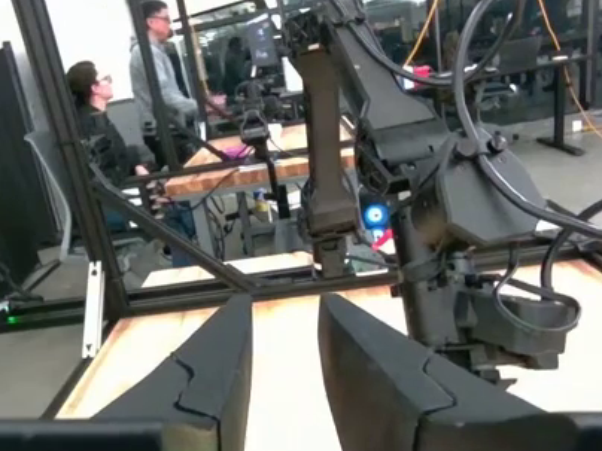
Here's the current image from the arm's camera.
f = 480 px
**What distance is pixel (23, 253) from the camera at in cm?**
318.7 centimeters

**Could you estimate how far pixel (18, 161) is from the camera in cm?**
330.6 centimeters

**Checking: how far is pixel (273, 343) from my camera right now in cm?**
65.2 centimeters

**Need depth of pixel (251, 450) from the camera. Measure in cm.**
47.1 centimeters

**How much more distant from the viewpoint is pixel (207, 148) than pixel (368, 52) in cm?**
145.4 centimeters

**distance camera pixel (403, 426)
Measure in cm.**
6.7 centimeters

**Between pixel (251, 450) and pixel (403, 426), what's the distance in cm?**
45.3 centimeters

